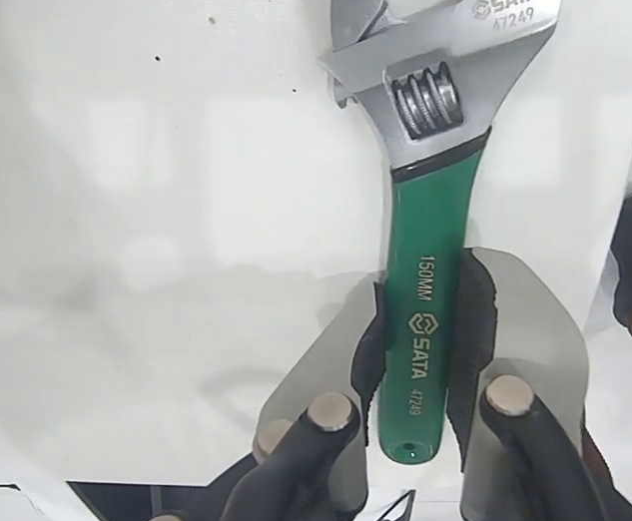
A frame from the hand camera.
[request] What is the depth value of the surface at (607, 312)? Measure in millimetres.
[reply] 816 mm
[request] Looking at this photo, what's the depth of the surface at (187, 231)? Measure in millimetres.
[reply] 133 mm
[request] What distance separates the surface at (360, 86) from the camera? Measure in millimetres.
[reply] 96 mm
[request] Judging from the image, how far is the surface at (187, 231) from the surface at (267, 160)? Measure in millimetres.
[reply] 30 mm
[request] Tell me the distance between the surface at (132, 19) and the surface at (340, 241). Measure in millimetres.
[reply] 63 mm
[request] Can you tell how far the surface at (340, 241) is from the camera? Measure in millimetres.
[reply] 125 mm
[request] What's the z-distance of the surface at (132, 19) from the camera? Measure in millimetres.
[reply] 107 mm
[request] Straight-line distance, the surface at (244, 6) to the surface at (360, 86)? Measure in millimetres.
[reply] 28 mm
